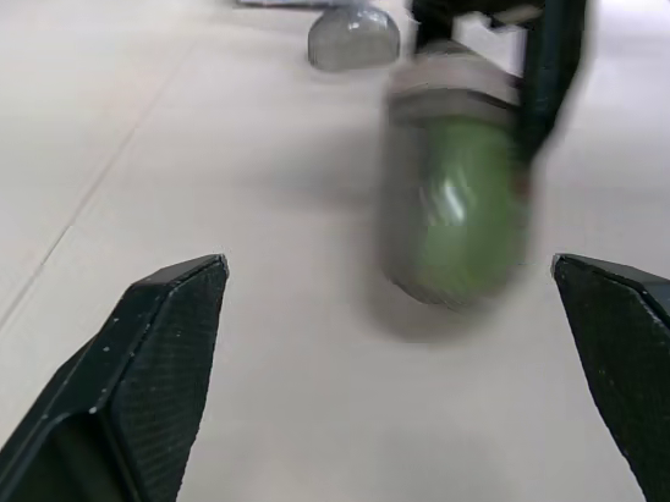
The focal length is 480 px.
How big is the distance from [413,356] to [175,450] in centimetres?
11.4

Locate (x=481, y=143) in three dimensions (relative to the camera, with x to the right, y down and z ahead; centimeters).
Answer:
(5.2, -3.8, 16.7)

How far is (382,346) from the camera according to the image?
177 millimetres

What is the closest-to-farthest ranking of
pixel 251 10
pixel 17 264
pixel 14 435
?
pixel 14 435, pixel 17 264, pixel 251 10

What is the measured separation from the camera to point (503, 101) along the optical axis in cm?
16.7

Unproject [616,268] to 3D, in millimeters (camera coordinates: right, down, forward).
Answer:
(51, 3, 85)

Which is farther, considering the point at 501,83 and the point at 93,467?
the point at 501,83

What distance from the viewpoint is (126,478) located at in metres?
0.062

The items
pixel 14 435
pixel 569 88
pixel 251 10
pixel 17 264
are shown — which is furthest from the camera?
pixel 251 10

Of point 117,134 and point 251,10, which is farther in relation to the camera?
point 251,10

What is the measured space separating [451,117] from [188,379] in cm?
13.0

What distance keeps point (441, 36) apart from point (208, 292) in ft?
0.591

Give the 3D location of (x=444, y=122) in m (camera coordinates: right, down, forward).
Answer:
(0.039, -0.046, 0.169)

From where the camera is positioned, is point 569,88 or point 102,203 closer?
point 569,88

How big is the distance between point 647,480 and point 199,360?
0.241 ft

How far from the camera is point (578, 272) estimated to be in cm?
9.1

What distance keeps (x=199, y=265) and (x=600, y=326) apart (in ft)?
0.239

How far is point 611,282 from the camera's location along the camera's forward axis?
79 mm

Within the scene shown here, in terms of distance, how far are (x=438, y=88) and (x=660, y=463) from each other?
13.6cm

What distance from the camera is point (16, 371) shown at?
0.615 feet

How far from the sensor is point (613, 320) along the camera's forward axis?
0.256 feet

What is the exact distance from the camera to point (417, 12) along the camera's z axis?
21.5cm

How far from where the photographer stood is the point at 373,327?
0.184 m
